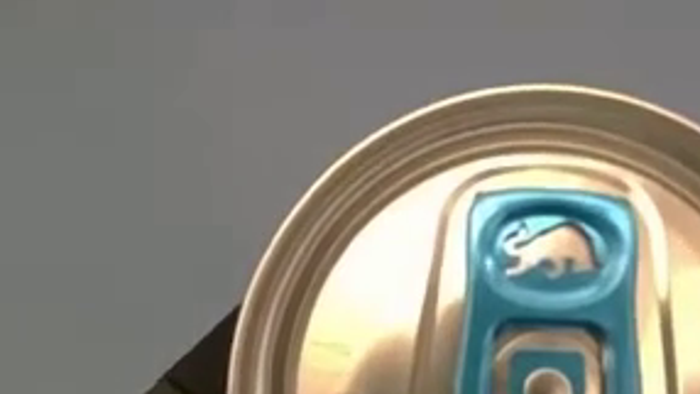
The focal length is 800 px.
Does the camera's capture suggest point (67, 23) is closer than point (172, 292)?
No

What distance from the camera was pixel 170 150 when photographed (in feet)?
0.683

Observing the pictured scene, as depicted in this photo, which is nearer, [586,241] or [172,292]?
[586,241]

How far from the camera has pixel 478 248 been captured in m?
0.074

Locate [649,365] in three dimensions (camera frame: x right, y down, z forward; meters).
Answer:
(0.028, 0.016, 0.070)

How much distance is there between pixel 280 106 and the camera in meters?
0.206

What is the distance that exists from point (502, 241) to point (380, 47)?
13.8 centimetres

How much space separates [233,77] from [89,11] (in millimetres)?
46

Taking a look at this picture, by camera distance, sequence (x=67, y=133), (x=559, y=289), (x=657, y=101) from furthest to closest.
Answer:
1. (x=67, y=133)
2. (x=657, y=101)
3. (x=559, y=289)

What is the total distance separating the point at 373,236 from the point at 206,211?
0.423ft

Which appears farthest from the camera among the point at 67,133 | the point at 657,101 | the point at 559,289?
the point at 67,133

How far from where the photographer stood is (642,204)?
0.075 meters

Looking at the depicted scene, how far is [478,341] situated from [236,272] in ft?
0.433

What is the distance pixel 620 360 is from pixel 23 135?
0.187 m

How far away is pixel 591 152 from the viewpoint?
78 millimetres

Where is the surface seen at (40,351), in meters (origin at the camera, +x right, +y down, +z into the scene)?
(-0.075, 0.038, 0.202)

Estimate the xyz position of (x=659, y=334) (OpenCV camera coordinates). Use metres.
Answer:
(0.029, 0.013, 0.071)

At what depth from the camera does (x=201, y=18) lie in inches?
8.55

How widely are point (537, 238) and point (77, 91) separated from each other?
6.75 inches

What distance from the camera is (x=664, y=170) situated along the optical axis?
0.076m

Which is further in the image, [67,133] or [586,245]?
[67,133]

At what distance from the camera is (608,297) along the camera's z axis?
7.1cm

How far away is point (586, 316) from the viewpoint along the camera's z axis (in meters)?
0.070
